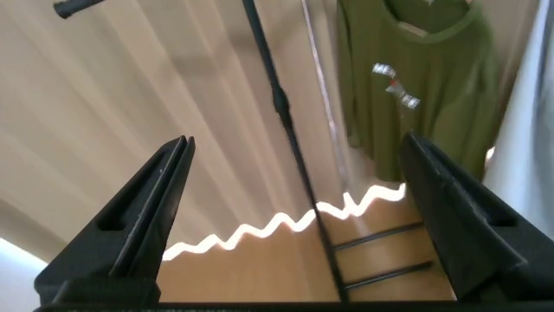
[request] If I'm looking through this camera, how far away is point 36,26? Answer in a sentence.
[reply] In camera coordinates, point 36,26 has a depth of 634mm.
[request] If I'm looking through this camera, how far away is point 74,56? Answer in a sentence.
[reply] In camera coordinates, point 74,56 has a depth of 684mm.
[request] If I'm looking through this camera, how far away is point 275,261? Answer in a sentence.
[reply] In camera coordinates, point 275,261 has a depth of 1210mm.
